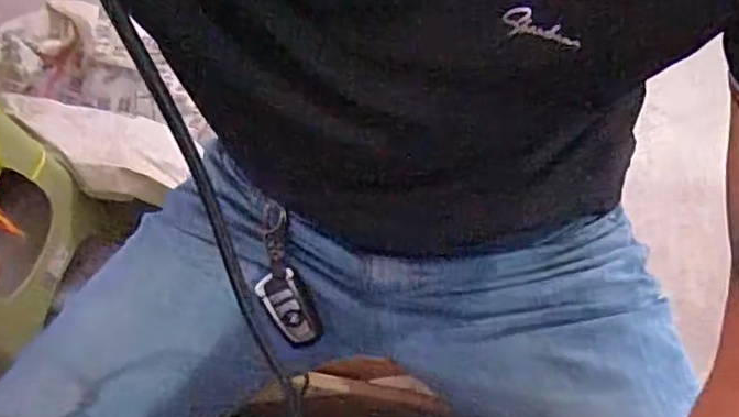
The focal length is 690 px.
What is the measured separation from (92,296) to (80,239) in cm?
53.0

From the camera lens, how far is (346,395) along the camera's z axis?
0.69 meters

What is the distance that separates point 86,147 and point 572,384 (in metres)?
0.90

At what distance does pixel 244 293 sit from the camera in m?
0.60

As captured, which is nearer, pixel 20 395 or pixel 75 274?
pixel 20 395

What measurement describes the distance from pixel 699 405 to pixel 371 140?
10.77 inches

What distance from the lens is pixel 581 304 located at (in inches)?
21.86

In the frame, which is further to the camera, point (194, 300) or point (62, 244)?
point (62, 244)

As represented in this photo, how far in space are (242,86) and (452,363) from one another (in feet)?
0.93

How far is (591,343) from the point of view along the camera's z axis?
547 mm

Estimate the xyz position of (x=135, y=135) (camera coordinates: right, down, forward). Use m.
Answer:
(-0.388, -0.121, 1.137)

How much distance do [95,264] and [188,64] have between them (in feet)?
2.50

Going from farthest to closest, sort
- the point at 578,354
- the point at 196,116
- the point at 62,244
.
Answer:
the point at 196,116
the point at 62,244
the point at 578,354

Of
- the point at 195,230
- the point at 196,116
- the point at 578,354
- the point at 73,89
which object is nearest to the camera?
the point at 578,354

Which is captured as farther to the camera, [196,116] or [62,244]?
[196,116]

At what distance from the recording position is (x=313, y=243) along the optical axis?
0.56 m

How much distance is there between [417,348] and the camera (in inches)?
22.90

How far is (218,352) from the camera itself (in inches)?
23.80

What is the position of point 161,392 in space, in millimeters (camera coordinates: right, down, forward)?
(-179, 158, 588)

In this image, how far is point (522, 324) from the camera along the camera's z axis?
1.821 ft

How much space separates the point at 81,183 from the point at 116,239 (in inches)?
4.44

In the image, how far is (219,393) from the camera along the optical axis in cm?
60.7

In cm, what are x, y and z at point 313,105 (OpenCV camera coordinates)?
(-4.0, -7.4, 49.2)
